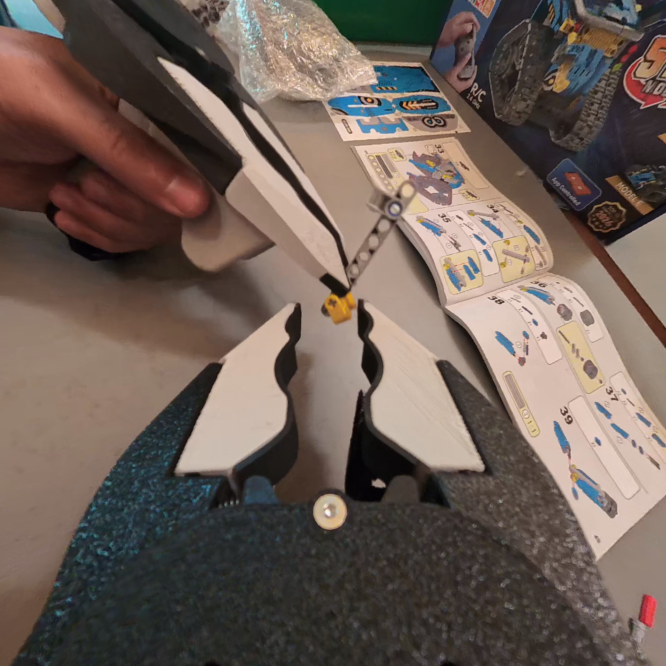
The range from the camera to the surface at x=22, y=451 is 13.8 centimetres.
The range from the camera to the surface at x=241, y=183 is 9.9 centimetres.
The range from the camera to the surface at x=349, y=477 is 16.4 centimetres.
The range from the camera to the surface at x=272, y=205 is 10.4 centimetres.
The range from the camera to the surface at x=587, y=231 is 30.5 centimetres.
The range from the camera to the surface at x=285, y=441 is 7.1 centimetres.
